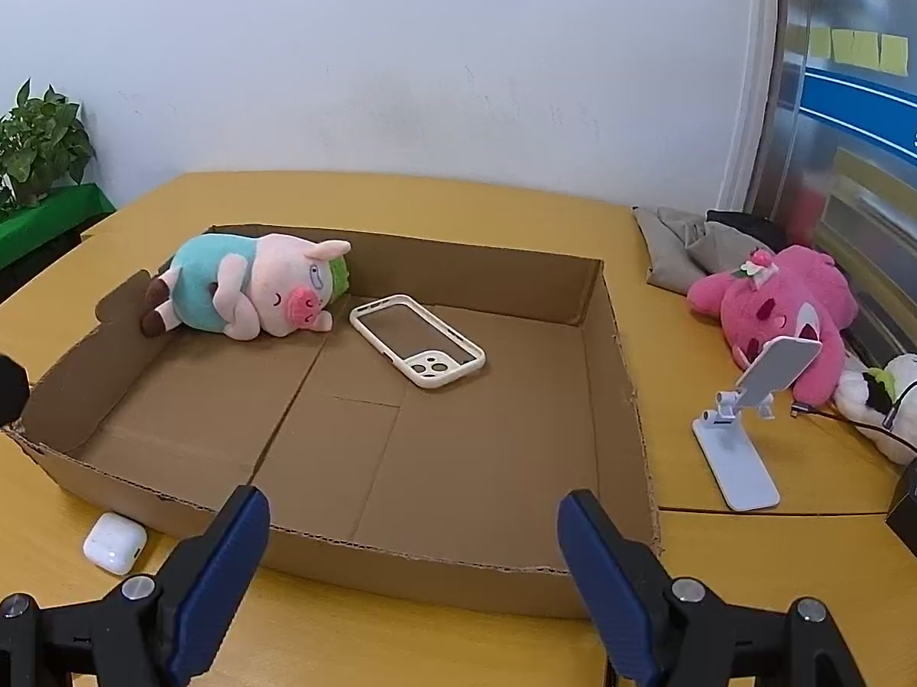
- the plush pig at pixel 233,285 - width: 10.1 centimeters
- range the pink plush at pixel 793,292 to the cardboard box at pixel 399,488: 49.1 centimeters
